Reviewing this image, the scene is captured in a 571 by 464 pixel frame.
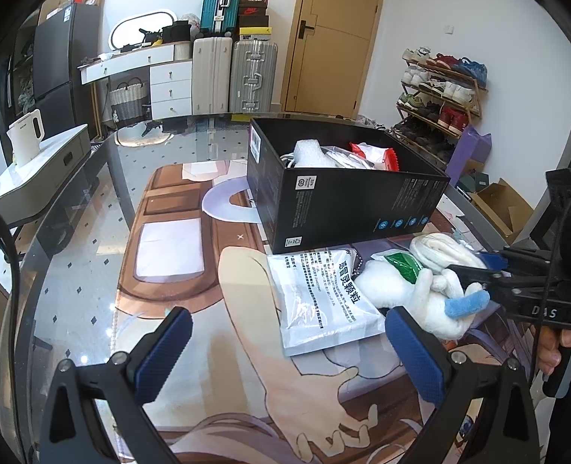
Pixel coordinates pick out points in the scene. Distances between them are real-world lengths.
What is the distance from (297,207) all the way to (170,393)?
0.141m

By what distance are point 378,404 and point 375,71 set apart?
9.070 feet

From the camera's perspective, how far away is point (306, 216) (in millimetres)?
161

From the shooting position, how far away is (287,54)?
1772mm

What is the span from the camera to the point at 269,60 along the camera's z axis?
1.407m

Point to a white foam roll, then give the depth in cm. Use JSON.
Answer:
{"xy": [310, 153], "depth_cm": 20.1}

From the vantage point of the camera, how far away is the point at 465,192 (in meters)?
1.048

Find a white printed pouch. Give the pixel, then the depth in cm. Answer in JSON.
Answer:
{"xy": [321, 296], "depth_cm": 14.9}

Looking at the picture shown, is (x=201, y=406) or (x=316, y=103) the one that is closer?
(x=201, y=406)

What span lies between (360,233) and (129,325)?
7.64 inches

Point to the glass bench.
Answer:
[84, 262]

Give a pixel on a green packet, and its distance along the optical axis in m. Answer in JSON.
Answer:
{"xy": [403, 262], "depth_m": 0.166}

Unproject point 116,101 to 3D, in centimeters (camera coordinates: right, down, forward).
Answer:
(-141.4, -110.4, 130.2)

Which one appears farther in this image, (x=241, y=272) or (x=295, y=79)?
(x=295, y=79)

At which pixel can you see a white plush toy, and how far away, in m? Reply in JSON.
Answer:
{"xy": [407, 292], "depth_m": 0.133}

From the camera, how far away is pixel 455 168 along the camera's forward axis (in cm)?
111.5

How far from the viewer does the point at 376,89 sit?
201.1 cm

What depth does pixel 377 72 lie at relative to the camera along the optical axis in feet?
6.233

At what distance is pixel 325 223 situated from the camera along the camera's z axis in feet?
0.566

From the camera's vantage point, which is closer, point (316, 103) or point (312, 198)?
point (312, 198)

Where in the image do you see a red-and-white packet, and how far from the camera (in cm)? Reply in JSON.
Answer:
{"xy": [377, 157], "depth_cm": 22.5}

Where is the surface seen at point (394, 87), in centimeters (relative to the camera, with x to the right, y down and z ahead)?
(106.2, -144.6, 177.2)

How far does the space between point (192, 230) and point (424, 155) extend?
1854 mm
